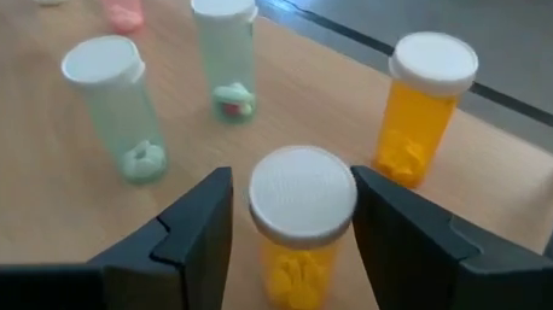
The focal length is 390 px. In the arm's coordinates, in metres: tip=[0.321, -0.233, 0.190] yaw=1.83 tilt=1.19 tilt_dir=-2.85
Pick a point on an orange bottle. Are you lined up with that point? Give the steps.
Orange bottle: at (298, 227)
Going straight down, the gripper lands at: (299, 180)
Error right in the image: about -0.002 m
Error up in the image: about -0.021 m
Image right, in the arm's axes = (cos(yaw), sin(yaw)) = (cos(1.83), sin(1.83)) = (-0.256, 0.967)
Image up, in the arm's axes = (-sin(yaw), cos(yaw)) = (-0.967, -0.256)
Move = error right * image right + error up * image up = -0.002 * (-0.256, 0.967) + (-0.021) * (-0.967, -0.256) = (0.021, 0.003) m
Goal = tip + move = (0.321, -0.233) + (0.021, 0.003) = (0.342, -0.230) m
Length of the move = sqrt(0.021^2 + 0.003^2) = 0.021 m
Lined up (within 0.02 m)? 0.021 >= 0.02, so no
